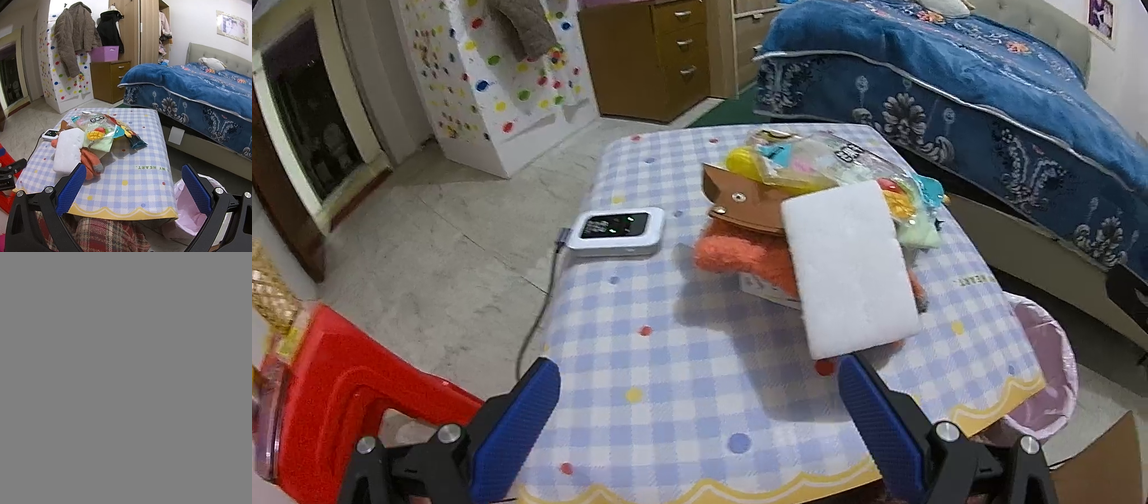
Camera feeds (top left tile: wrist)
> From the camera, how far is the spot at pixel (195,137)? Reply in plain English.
The depth of the spot at pixel (195,137) is 599 mm.
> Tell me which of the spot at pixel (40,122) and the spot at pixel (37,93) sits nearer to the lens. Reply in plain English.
The nearer to the camera, of the spot at pixel (40,122) and the spot at pixel (37,93), is the spot at pixel (40,122).
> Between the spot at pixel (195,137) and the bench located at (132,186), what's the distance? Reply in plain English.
Straight-line distance, the spot at pixel (195,137) to the bench located at (132,186): 523 mm.
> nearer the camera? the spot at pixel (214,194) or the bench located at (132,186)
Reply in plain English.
Out of the spot at pixel (214,194) and the bench located at (132,186), closest to the camera is the spot at pixel (214,194).
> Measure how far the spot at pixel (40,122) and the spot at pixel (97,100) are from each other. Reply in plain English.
The real-world distance between the spot at pixel (40,122) and the spot at pixel (97,100) is approximately 954 mm.
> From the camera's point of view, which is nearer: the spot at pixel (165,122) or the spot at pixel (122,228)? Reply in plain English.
Weighing the spot at pixel (165,122) against the spot at pixel (122,228) for camera distance, the nearer is the spot at pixel (122,228).
